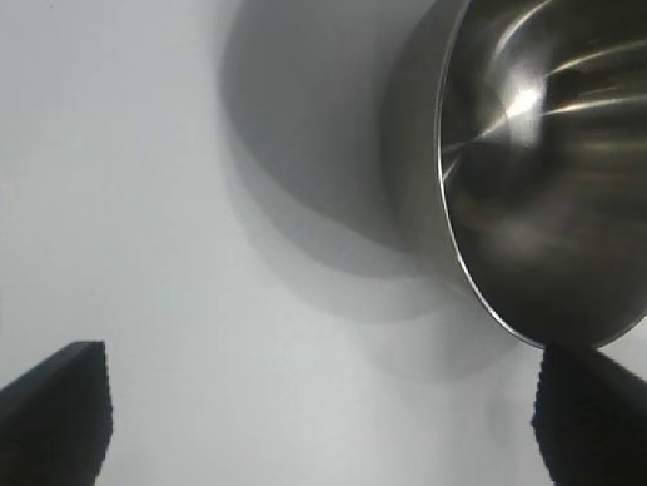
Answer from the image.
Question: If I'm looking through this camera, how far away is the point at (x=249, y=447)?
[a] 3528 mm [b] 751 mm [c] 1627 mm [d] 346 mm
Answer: d

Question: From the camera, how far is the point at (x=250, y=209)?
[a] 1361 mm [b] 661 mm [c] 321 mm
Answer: c

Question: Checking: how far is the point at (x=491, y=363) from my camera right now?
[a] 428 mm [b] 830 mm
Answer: a

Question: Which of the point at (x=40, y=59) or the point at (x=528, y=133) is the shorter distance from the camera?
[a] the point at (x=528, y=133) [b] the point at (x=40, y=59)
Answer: b

